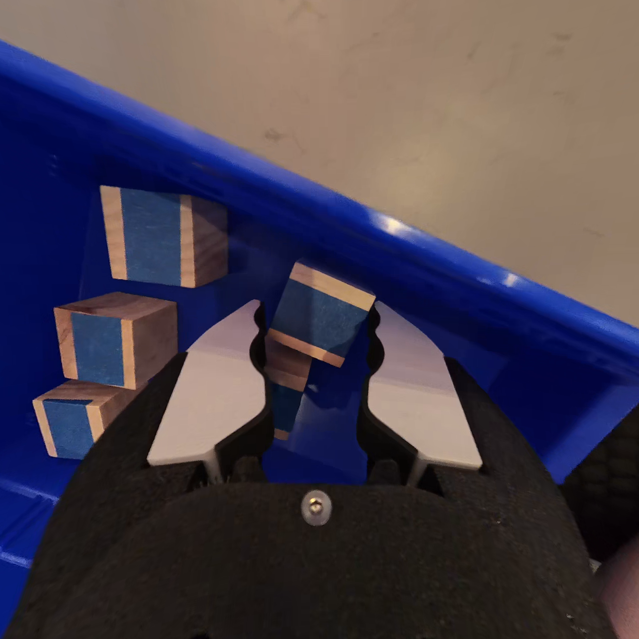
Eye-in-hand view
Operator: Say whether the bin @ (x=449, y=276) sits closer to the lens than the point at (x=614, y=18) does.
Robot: yes
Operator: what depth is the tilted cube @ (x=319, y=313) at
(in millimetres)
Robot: 120
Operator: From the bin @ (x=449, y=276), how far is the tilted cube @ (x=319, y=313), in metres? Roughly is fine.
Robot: 0.07
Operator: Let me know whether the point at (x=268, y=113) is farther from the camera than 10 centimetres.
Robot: yes
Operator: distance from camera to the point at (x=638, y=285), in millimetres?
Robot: 146
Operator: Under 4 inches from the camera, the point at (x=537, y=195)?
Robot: no
